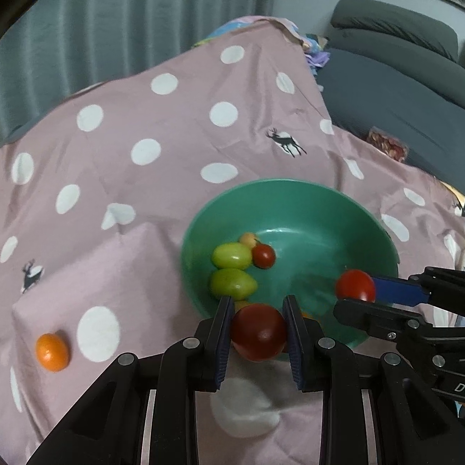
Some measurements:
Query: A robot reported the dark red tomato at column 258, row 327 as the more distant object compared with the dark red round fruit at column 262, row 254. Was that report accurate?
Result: no
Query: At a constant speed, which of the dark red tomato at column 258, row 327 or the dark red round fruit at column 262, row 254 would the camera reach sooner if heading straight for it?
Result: the dark red tomato
